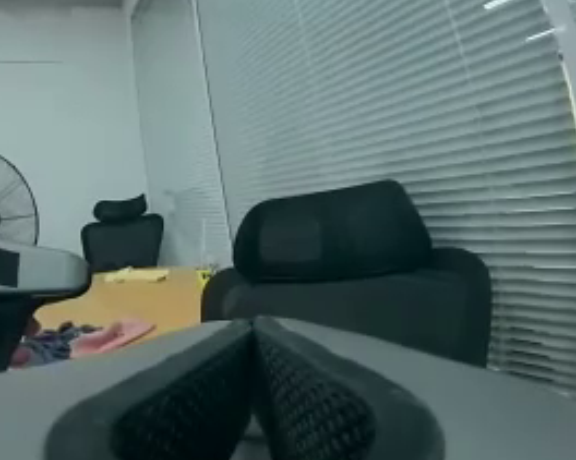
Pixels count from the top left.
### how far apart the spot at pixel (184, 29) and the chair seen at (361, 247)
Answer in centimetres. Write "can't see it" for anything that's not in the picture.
About 122.6 centimeters, straight-line.

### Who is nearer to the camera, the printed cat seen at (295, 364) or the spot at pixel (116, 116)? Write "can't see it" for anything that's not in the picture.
can't see it

